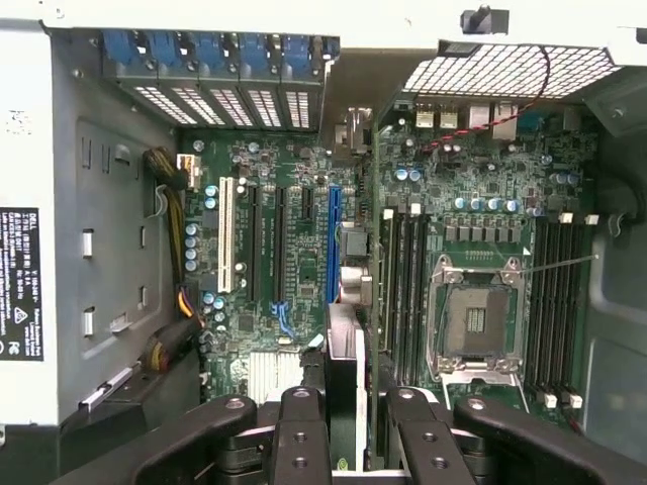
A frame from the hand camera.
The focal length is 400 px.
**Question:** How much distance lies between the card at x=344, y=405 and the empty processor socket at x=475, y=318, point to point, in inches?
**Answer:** ~9.1 inches.

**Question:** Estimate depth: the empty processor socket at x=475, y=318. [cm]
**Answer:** ~31.6 centimeters.

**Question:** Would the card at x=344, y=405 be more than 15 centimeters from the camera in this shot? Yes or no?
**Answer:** No.

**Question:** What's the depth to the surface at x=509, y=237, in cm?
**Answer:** ~30.8 centimeters.

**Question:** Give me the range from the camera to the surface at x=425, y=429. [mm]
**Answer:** ~88 millimeters.

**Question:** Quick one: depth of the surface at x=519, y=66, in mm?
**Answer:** ~216 millimeters.

